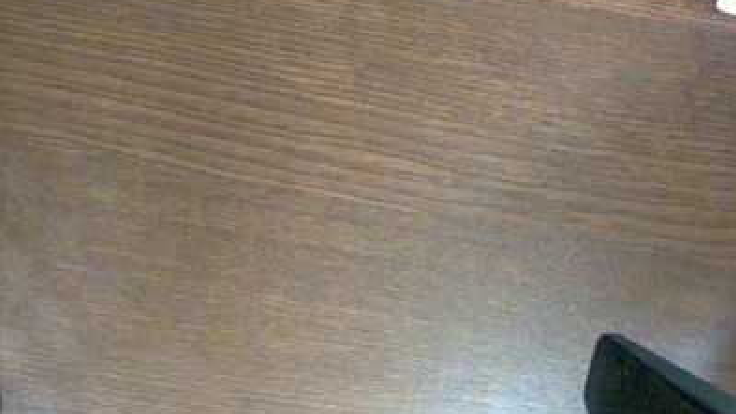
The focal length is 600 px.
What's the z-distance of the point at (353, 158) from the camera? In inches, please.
11.2in.

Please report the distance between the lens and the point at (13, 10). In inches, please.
10.1in.

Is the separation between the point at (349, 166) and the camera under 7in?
No.

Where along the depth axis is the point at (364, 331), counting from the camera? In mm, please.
299mm.

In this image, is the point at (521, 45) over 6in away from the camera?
Yes.

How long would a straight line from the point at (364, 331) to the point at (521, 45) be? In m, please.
0.154m.

